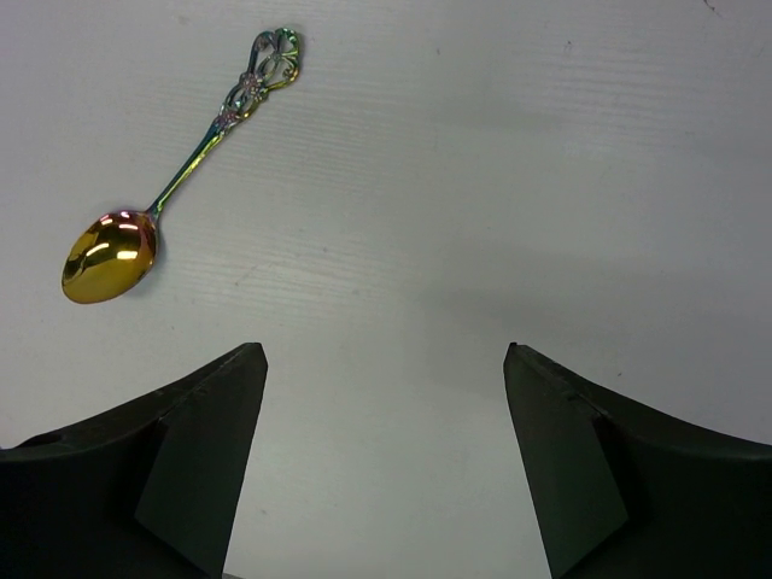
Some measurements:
The gold spoon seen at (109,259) sideways from the fingers: how far?
(A) 0.157 m to the right (B) 0.157 m to the left
(B) 0.157 m to the left
How far does the arm still need to advance before the fingertips are even with the gold spoon?
(A) 0.107 m (B) 0.062 m (C) 0.184 m (D) 0.318 m
(A) 0.107 m
